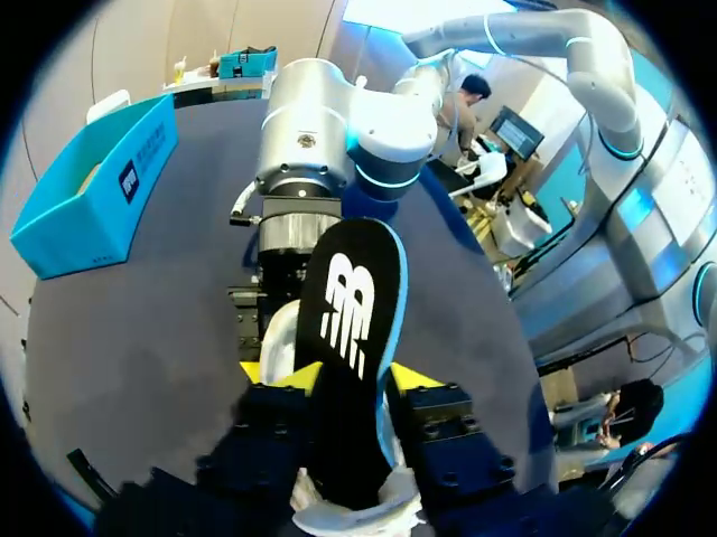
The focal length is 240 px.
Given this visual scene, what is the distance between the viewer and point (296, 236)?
150mm

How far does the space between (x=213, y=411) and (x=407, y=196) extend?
48.2cm

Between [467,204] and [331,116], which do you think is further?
[467,204]

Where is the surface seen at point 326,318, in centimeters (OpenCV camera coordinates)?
(-1.6, 2.3, 12.3)

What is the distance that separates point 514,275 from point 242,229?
1180mm

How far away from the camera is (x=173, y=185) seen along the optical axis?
0.318 meters

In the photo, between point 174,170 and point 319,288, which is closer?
point 319,288

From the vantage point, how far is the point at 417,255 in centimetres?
37.7

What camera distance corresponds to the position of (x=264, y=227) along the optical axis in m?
0.153

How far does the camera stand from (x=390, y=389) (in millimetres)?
98

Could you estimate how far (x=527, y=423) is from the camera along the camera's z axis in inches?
10.20

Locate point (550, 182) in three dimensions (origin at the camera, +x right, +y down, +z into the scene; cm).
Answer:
(178.1, -83.9, 150.8)

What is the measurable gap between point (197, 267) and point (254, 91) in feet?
5.010

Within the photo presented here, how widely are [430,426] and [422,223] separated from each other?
15.84 inches

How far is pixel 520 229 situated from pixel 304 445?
6.716 ft

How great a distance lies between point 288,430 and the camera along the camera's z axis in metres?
0.065

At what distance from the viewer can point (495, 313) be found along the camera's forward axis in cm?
36.0

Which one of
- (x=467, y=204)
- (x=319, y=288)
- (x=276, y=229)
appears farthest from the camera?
(x=467, y=204)

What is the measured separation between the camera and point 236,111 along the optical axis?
20.39 inches

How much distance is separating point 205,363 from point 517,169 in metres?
2.842

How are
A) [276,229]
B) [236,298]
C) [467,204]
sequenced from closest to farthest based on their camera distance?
[276,229]
[236,298]
[467,204]

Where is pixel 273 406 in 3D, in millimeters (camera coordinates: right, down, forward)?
(-31, 51, 76)

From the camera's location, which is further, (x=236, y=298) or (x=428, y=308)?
(x=428, y=308)
